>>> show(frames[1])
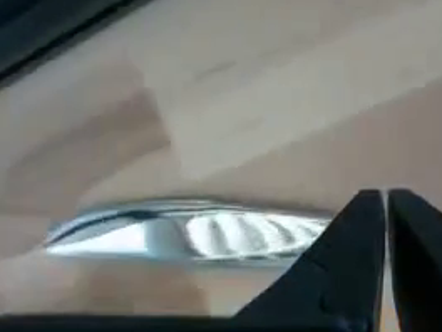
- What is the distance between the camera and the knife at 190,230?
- ~171 mm
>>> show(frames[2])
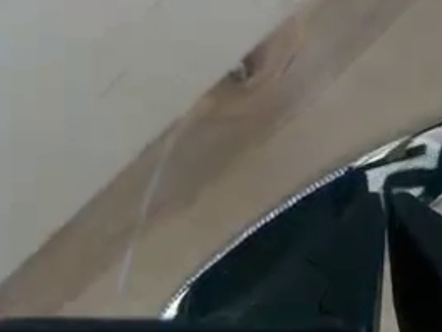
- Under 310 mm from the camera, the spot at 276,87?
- yes
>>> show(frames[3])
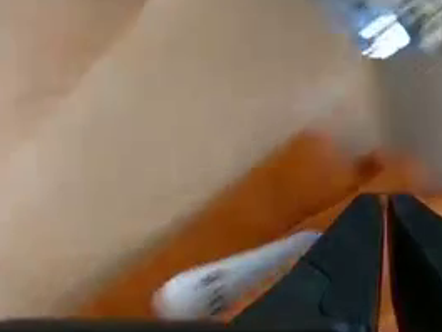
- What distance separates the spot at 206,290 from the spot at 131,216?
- ~26 mm
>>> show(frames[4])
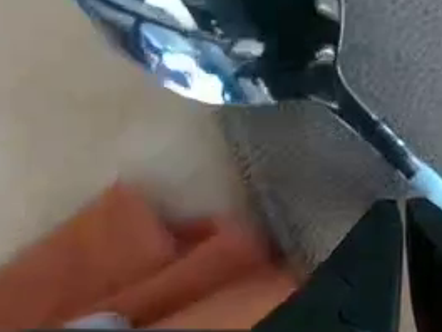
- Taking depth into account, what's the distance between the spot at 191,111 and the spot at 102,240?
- ~31 mm
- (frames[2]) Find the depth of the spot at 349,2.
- ~124 mm
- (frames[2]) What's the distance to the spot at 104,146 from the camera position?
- ~126 mm
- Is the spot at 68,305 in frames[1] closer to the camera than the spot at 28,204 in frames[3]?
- no
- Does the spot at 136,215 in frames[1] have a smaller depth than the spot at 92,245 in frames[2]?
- no
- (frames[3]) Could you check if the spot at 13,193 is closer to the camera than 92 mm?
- no
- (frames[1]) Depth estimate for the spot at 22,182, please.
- ~199 mm
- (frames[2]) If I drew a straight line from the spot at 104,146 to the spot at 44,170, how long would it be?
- ~13 mm
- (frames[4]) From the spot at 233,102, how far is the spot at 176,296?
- ~42 mm
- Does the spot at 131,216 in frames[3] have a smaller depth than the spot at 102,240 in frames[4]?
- no
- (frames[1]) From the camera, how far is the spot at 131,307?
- ~189 mm
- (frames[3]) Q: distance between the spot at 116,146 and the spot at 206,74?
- ~26 mm
